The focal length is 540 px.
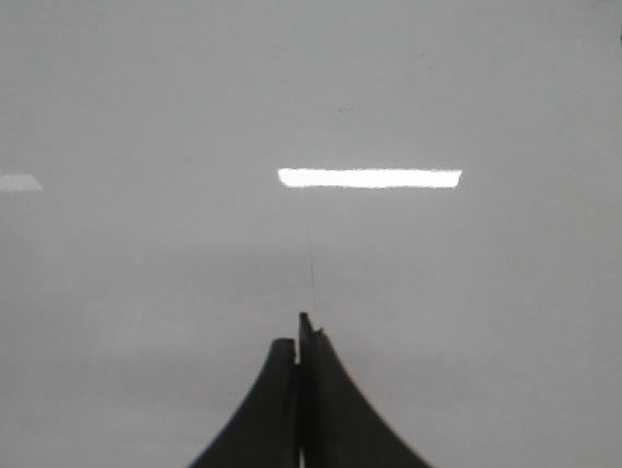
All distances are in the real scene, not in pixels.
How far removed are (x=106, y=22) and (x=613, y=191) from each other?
0.310 meters

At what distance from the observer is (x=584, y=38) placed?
0.308 metres

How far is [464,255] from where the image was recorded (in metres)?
0.320

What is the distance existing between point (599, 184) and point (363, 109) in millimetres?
140

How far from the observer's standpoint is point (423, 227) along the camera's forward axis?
1.043 ft

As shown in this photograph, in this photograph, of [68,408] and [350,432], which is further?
[68,408]

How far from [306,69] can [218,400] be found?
20.7 centimetres

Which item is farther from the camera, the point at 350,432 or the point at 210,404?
the point at 210,404

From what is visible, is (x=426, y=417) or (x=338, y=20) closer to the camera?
(x=338, y=20)

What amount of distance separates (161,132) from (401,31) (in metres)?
0.152

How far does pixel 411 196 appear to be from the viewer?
1.036 feet

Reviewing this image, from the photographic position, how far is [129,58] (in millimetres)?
316

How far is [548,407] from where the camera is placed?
334mm

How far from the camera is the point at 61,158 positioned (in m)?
0.322

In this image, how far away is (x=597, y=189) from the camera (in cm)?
31.3

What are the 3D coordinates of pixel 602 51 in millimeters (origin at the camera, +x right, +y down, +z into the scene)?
(163, -102, 308)

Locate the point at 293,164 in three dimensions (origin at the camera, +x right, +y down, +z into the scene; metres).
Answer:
(-0.010, -0.041, 0.316)

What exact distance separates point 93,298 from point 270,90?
16.6 centimetres

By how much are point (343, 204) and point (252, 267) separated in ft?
0.219

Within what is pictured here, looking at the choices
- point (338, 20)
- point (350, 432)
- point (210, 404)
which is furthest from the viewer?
point (210, 404)

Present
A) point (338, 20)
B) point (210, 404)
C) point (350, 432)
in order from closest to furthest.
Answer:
1. point (350, 432)
2. point (338, 20)
3. point (210, 404)

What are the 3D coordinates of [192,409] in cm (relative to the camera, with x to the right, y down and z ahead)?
(-7.4, 10.9, 33.2)

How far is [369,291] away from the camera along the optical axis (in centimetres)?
32.3
